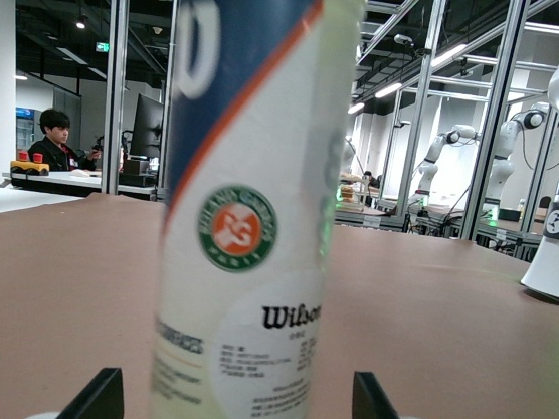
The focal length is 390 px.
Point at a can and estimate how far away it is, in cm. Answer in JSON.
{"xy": [264, 67], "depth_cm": 12.7}
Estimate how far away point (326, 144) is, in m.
0.141
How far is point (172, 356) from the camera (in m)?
0.155
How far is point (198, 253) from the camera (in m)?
0.143
